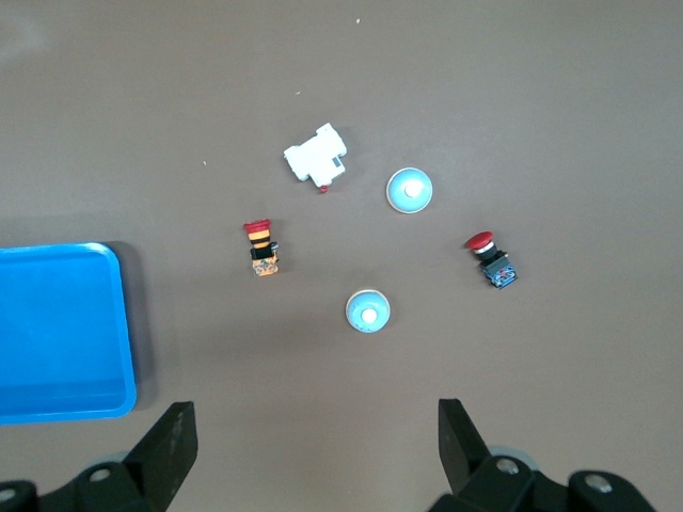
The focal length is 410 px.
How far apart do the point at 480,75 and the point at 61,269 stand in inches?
26.51

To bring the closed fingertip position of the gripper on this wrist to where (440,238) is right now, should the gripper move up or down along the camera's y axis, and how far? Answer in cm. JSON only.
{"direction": "up", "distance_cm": 8.8}

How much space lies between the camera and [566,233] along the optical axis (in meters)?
0.595

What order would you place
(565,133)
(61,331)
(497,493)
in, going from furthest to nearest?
(61,331), (565,133), (497,493)

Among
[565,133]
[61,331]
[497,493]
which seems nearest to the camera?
[497,493]

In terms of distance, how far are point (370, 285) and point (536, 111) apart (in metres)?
0.340

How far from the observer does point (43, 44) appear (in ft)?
1.903

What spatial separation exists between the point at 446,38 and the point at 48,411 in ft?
2.608

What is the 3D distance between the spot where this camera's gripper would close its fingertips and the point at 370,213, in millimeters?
456

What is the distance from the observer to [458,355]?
2.035ft

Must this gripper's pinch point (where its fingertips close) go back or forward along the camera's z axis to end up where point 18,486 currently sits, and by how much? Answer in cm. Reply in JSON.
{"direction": "back", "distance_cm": 6.5}

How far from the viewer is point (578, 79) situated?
0.570 metres

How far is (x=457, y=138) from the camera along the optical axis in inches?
23.00

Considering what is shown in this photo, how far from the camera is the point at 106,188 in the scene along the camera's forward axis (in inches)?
23.69

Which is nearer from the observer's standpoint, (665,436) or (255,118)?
(255,118)

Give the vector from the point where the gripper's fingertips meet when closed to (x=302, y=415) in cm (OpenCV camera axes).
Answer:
(-5.3, 18.4, 47.2)

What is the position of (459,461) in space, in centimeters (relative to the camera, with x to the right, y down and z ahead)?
(3.4, 6.1, 12.2)

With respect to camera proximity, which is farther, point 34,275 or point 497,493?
point 34,275

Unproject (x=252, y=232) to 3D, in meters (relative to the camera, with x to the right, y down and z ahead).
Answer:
(-0.127, -0.036, 0.574)

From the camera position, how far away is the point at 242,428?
640mm

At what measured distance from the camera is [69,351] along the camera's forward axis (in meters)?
0.628

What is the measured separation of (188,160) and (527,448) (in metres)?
0.672

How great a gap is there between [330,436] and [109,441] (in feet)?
1.148

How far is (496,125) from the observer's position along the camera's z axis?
1.904ft

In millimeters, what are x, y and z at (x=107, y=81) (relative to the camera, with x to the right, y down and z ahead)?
(-338, -252, 584)

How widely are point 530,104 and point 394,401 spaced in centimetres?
47.7
